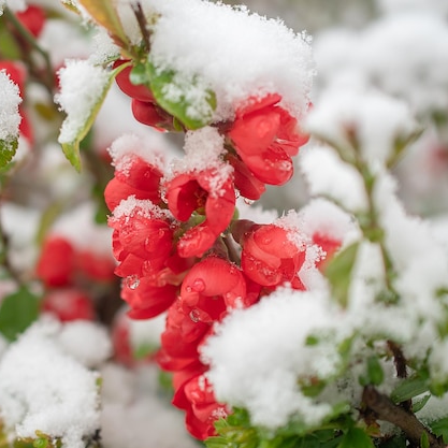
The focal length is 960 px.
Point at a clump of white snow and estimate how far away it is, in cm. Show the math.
Position in the image: (78, 95)
Edges: (66, 142), (88, 61)
Span in the image = √((88 − 66)² + (142 − 61)²) = 84 px
Actual span ≈ 2.9 cm
Distance from the camera = focal length × actual span / span in the image = 960 × 2.9 / 84 = 33.1 cm
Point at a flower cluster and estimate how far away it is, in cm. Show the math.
Position in the image: (202, 235)
Edges: (189, 429), (247, 100)
Span in the image = √((247 − 189)² + (429 − 100)²) = 334 px
Actual span ≈ 11.8 cm
Distance from the camera = focal length × actual span / span in the image = 960 × 11.8 / 334 = 33.9 cm
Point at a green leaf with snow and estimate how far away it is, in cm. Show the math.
Position in the image: (73, 113)
Edges: (68, 160), (91, 67)
Span in the image = √((91 − 68)² + (160 − 67)²) = 96 px
Actual span ≈ 3.3 cm
Distance from the camera = focal length × actual span / span in the image = 960 × 3.3 / 96 = 33.0 cm
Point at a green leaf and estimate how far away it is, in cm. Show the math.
Position in the image: (87, 125)
Edges: (69, 161), (120, 66)
Span in the image = √((120 − 69)² + (161 − 66)²) = 108 px
Actual span ≈ 3.7 cm
Distance from the camera = focal length × actual span / span in the image = 960 × 3.7 / 108 = 32.9 cm
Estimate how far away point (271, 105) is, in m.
0.323
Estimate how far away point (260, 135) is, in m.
0.314
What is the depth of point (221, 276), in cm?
33.2
